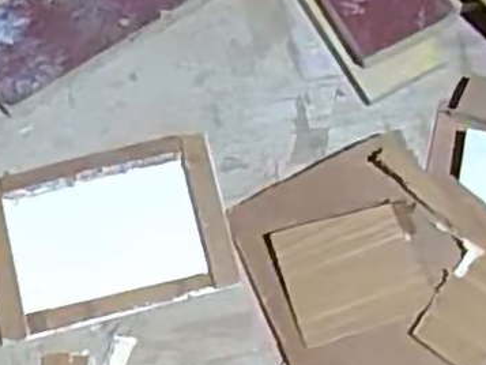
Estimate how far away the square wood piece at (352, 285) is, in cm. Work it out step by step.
Opposite edges: (285, 292), (418, 258)
True size ≈ 10.3 cm
Apparent size = √((418 − 285)² + (292 − 258)²) = 137 px
Focal length ≈ 830 px
Distance = focal length × true size ÷ apparent size = 830 × 10.3 ÷ 137 = 62.4 cm
